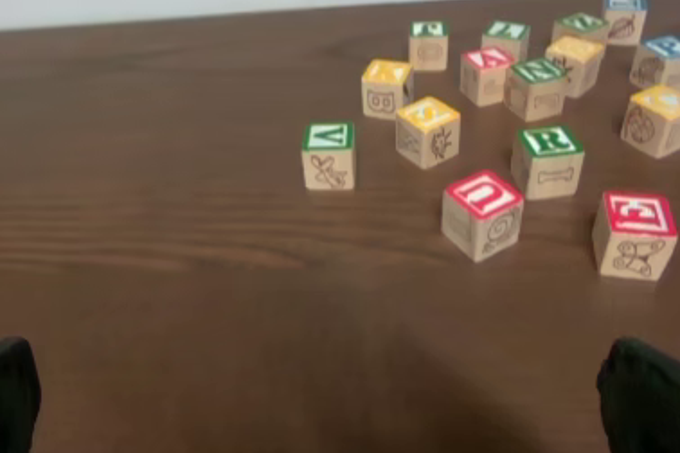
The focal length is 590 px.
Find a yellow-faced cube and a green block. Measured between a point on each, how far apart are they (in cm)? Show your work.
Yellow-faced cube: at (662, 112), depth ~ 34.3 cm
Green block: at (328, 135), depth ~ 35.5 cm
Offset in the image plane ~ 19.8 cm
Depth offset = 35.5 - 34.3 = 1.2 cm
Straight-line distance = sqrt(offset in the image plane**2 + depth offset**2) = sqrt(19.8**2 + 1.2**2) = 19.8 cm
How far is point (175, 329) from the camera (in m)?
0.288
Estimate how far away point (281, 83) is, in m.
0.477
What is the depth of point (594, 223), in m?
0.319
